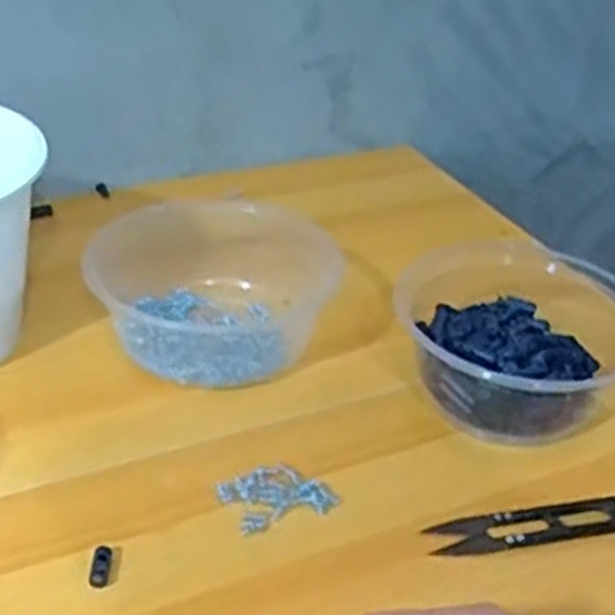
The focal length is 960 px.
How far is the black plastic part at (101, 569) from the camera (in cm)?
41.3
